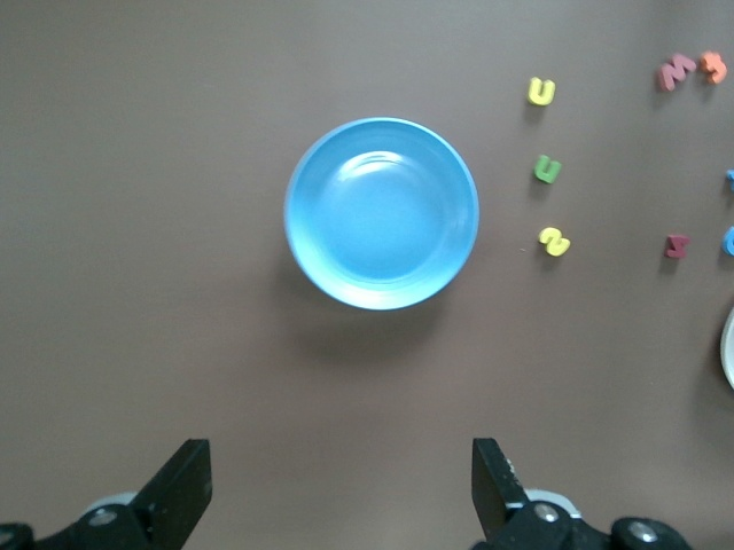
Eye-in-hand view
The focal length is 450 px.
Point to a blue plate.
(x=380, y=214)

